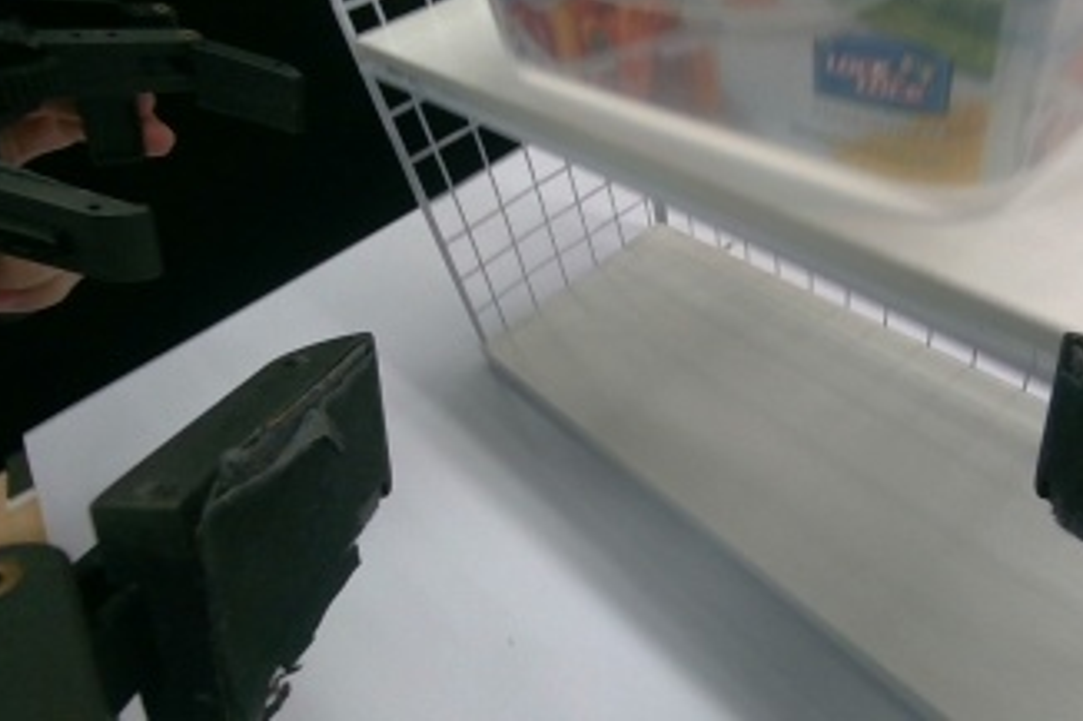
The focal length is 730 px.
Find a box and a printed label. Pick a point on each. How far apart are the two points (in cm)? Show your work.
Box: at (911, 48), depth ≈ 13.7 cm
Printed label: at (872, 71), depth ≈ 14.5 cm
Gap in the image plane ≈ 0.5 cm
Depth gap = 14.5 - 13.7 = 0.8 cm
Distance = √(gap in the image plane² + depth gap²) = √(0.5² + 0.8²) = 0.9 cm
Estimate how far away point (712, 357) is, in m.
0.40
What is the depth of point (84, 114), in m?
0.25
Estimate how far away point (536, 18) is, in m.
0.22
